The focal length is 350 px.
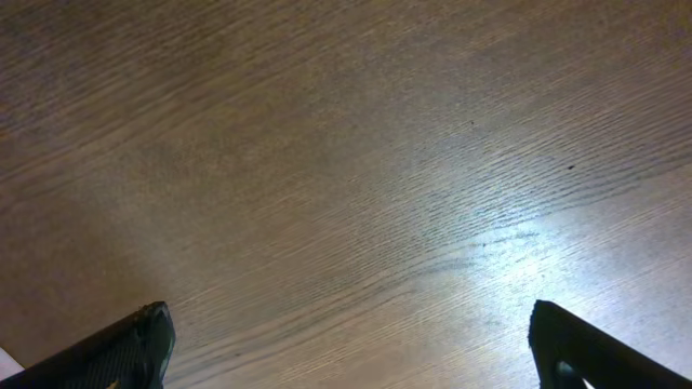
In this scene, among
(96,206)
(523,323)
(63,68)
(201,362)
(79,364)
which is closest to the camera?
(79,364)

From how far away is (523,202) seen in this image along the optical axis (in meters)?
0.24

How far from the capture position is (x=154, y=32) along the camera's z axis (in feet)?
0.60

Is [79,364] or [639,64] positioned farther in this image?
[639,64]

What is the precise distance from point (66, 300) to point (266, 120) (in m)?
0.17

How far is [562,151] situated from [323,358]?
22.1cm

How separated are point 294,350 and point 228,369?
1.96 inches

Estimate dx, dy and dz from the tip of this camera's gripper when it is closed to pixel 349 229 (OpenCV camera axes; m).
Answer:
(0.005, -0.011, 0.134)

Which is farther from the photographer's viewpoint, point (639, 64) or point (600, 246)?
point (600, 246)

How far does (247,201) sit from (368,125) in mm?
87

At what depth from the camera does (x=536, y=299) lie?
0.27m

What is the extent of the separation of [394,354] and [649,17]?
0.28 meters

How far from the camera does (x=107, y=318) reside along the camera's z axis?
0.755 ft

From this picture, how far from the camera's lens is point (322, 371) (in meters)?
0.26

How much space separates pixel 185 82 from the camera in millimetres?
191

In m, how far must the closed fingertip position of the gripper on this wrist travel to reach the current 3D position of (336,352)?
0.18

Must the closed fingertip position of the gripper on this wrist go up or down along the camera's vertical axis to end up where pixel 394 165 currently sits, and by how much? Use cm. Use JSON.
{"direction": "up", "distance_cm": 5.2}

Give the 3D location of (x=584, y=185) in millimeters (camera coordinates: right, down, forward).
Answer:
(165, -5, 238)

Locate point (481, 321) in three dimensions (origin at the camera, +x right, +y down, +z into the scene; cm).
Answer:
(10.6, 9.8, 26.6)

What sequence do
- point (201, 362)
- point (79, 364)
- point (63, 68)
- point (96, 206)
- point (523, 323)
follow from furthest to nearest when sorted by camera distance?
point (523, 323) > point (201, 362) > point (96, 206) > point (63, 68) > point (79, 364)

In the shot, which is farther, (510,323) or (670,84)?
(510,323)

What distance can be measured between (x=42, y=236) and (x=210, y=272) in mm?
99

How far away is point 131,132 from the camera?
196 millimetres

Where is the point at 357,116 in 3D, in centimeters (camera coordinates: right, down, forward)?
(0.9, -4.5, 20.7)

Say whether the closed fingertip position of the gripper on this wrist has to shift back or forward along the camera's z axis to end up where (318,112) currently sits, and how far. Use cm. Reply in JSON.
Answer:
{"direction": "forward", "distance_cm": 10.9}

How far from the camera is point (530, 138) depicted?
0.22m

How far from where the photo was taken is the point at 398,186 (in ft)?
0.73
